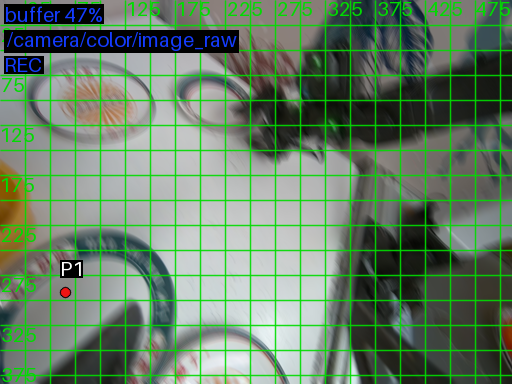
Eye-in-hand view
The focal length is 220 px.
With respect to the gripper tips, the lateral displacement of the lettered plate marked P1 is twenty centimetres left.
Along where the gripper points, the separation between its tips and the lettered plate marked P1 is eleven centimetres.
